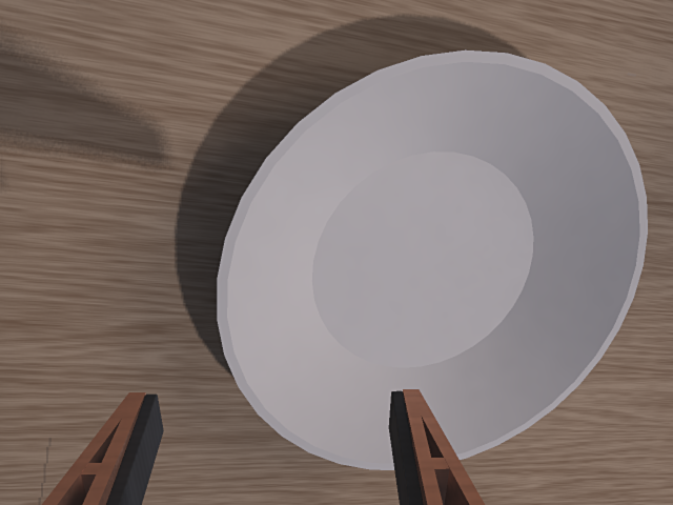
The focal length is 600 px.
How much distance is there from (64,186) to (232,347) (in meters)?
0.067

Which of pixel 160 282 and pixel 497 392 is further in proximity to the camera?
pixel 497 392

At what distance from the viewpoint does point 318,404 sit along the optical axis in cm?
20.3

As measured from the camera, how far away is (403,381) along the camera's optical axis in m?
0.219

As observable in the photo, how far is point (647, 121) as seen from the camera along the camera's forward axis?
20.9 cm

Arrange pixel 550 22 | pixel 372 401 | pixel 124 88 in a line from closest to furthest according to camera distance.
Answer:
1. pixel 124 88
2. pixel 550 22
3. pixel 372 401

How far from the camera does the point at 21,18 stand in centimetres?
15.2

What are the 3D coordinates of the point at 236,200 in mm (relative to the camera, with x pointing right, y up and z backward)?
(-31, 16, -184)

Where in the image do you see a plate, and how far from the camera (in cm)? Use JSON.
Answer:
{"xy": [432, 256], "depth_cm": 20.4}

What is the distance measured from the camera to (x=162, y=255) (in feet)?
0.607

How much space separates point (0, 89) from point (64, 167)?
25mm

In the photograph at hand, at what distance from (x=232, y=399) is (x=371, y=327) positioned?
55 mm

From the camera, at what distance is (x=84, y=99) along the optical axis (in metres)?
0.163

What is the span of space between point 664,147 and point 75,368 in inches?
8.54

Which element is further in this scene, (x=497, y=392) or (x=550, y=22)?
(x=497, y=392)

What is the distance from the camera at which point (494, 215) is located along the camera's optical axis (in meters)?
0.204

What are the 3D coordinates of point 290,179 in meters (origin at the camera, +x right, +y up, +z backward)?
(-0.013, 0.021, -0.168)

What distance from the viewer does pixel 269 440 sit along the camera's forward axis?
22.3 centimetres
